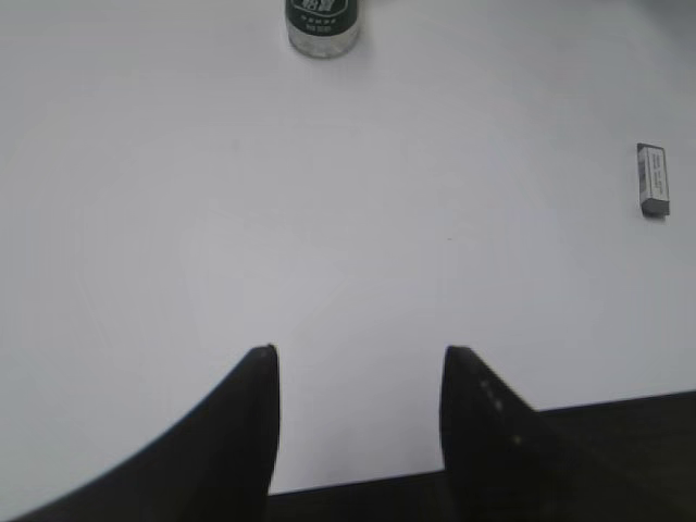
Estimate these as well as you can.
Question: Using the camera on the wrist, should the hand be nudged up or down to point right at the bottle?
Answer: up

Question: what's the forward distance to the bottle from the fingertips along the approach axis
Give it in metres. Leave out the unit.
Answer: 0.333

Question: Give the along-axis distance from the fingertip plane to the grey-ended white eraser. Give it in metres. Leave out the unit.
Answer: 0.287

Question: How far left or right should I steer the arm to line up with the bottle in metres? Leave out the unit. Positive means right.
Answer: -0.024

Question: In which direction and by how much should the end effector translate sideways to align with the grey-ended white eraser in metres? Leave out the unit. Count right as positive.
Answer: 0.215

